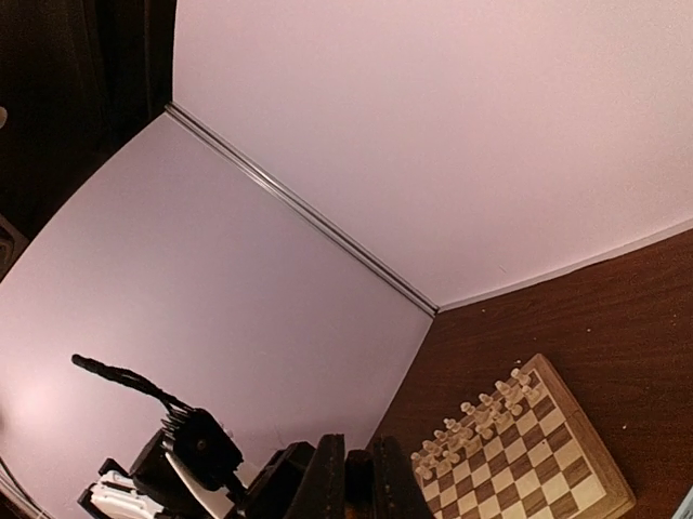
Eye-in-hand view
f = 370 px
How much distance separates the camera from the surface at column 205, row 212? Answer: 85.2 cm
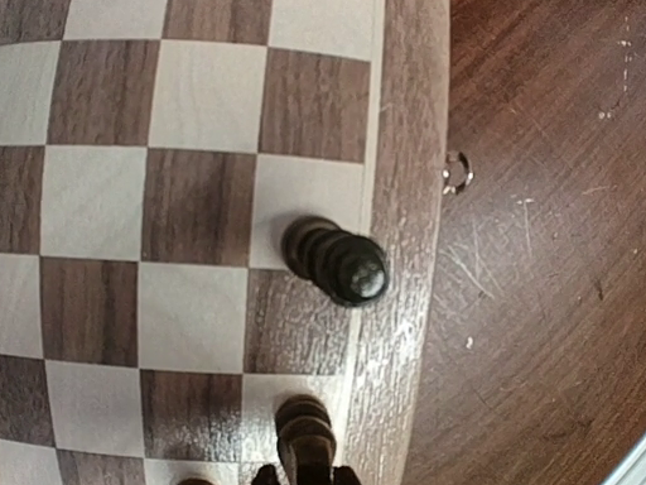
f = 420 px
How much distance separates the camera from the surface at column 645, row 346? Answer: 18.4 cm
